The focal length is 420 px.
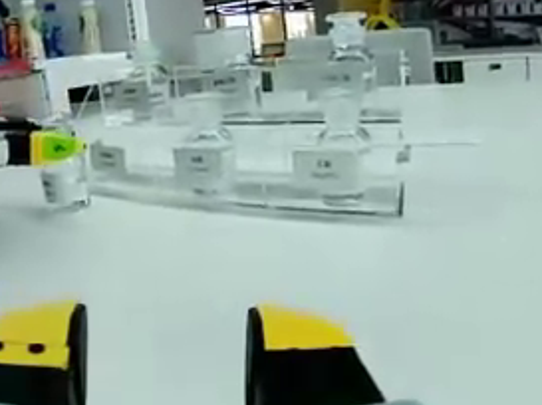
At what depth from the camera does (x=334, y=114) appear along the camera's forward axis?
1.107 ft

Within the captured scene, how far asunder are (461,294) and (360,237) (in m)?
0.097

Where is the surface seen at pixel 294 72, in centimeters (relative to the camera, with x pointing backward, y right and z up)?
(-36.1, 2.3, 11.4)

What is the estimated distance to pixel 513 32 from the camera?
4.390 meters

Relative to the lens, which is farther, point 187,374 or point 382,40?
point 382,40

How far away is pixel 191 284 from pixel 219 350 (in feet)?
0.214

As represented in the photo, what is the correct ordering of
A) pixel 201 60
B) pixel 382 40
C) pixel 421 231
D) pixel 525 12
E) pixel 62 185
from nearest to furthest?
1. pixel 421 231
2. pixel 62 185
3. pixel 382 40
4. pixel 201 60
5. pixel 525 12

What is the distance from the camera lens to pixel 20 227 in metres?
0.324

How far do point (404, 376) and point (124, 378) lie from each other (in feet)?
0.387

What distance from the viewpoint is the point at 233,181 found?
1.184 feet

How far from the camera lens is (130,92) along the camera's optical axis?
1.408ft

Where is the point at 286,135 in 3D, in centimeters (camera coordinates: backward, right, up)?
(-35.8, 1.4, 5.6)

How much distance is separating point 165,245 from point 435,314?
0.190m

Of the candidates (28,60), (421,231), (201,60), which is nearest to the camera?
(421,231)

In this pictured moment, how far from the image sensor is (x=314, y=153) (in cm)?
32.3

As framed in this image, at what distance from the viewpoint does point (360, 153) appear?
0.315m

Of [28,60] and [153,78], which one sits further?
[28,60]

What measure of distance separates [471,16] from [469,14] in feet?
0.121

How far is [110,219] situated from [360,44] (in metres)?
0.267

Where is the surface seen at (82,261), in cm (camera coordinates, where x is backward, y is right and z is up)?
(-27.0, -12.8, -4.5)

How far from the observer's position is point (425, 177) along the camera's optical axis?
38.8 centimetres

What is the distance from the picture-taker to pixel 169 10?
3.027m
